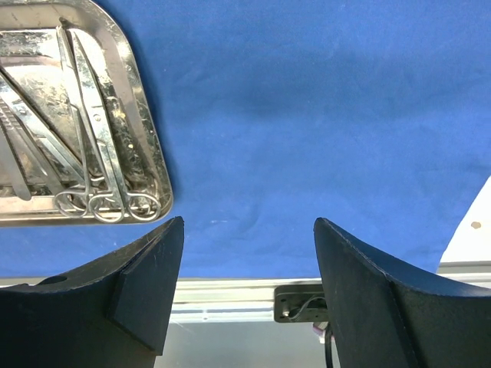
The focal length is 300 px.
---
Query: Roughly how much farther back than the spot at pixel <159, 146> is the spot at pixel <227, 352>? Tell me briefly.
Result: The gap is 24.7cm.
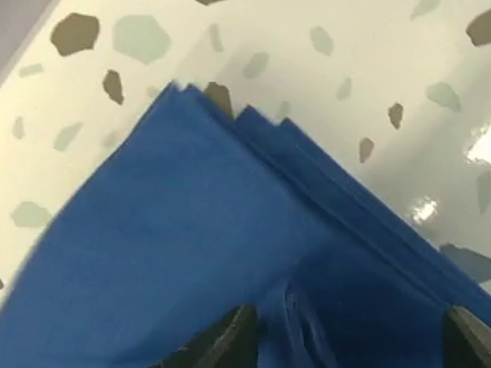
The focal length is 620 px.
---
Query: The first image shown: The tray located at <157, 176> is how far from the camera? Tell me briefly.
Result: About 21.9cm.
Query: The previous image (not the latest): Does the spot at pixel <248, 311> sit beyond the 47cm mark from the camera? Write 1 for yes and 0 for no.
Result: 0
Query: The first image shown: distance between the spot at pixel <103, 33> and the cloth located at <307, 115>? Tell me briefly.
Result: Close to 12.3cm.
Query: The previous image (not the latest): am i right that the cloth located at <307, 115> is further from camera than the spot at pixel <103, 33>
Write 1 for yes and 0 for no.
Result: 1
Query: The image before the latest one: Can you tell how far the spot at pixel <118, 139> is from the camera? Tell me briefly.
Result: 20.2cm from the camera.
